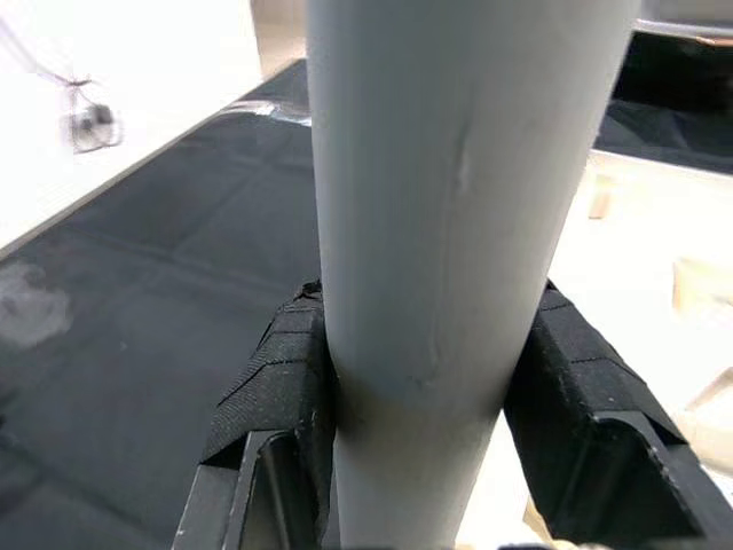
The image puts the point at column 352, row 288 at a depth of 6.2 cm.
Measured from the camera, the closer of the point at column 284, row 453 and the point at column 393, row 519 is the point at column 284, row 453.
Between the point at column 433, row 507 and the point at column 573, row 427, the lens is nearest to the point at column 573, row 427.
